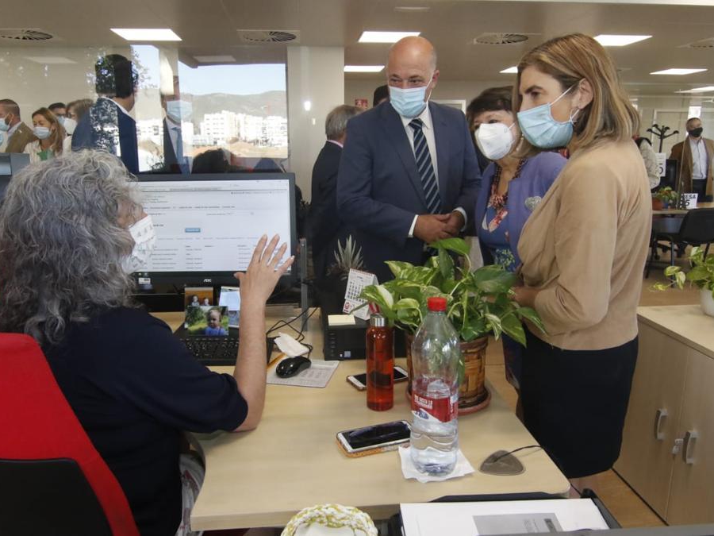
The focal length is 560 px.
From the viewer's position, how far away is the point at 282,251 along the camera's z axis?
1.44m

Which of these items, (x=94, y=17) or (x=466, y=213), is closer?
(x=466, y=213)

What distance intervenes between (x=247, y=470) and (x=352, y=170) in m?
1.44

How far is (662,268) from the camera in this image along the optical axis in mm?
6778

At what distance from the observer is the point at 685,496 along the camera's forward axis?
196 centimetres

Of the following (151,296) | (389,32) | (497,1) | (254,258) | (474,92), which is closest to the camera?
(254,258)

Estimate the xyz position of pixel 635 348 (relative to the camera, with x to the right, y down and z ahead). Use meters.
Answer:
(0.75, 0.22, 1.54)

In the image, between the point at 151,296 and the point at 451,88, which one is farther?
the point at 451,88

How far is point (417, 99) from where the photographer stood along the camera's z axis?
2.26m

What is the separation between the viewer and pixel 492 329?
124cm

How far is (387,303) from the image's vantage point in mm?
1276

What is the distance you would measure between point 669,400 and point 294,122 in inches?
241

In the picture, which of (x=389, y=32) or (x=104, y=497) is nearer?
(x=104, y=497)

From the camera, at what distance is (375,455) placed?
114 cm

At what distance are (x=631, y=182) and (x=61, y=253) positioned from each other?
123cm

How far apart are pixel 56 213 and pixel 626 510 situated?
2.25 meters

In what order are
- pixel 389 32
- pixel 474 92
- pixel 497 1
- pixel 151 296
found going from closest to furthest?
1. pixel 151 296
2. pixel 497 1
3. pixel 389 32
4. pixel 474 92

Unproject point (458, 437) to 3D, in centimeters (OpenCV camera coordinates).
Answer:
(22, 36, 120)

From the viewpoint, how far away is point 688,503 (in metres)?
1.95

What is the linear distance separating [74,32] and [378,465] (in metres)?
7.07

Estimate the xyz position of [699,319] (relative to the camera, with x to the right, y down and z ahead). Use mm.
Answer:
(1287, 194, 2138)

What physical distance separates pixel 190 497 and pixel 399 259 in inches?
51.1

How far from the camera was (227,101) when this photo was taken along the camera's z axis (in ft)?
19.2
